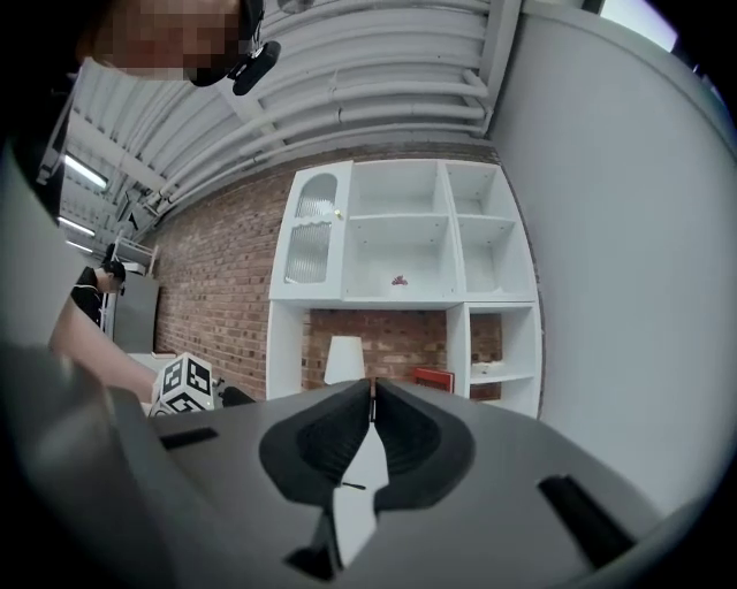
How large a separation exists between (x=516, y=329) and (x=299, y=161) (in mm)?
1891

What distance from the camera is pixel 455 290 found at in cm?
56.5

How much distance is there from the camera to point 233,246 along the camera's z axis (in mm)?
1152

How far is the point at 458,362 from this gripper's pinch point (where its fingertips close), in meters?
0.577

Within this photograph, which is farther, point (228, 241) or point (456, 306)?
point (228, 241)

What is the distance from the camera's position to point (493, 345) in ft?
2.439

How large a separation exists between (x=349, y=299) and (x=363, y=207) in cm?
58.7

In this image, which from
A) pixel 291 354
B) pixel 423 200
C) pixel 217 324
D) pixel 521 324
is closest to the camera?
pixel 521 324

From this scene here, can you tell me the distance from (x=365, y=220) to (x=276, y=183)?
1.153 meters

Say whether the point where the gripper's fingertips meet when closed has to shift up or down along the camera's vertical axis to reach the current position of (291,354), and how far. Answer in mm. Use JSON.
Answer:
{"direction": "down", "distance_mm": 232}

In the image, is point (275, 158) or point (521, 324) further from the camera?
point (275, 158)

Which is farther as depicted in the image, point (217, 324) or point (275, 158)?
point (275, 158)

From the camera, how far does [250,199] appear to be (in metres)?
1.238

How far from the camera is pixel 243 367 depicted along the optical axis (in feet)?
3.073

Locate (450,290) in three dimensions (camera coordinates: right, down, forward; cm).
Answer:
(29.6, -1.0, 61.3)

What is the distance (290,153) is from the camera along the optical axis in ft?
4.001

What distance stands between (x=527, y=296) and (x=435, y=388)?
47.9cm

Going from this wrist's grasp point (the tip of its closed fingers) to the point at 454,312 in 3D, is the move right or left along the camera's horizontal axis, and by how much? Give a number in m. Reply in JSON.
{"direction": "right", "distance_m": 0.324}

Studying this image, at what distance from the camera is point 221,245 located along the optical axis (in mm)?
1187

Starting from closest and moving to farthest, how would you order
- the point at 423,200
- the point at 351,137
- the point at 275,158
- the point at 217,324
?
the point at 423,200 < the point at 217,324 < the point at 351,137 < the point at 275,158

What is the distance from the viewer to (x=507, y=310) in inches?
22.02

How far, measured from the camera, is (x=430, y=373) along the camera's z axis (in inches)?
24.71

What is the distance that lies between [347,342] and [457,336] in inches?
15.92

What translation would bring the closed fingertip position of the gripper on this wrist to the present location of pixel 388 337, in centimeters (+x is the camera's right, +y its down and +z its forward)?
(9.3, 16.6, 73.0)

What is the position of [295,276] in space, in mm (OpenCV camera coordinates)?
(-283, -62, 617)

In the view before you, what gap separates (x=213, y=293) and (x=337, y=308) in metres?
1.116

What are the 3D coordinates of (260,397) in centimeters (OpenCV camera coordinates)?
(-68.6, 65.1, 88.1)
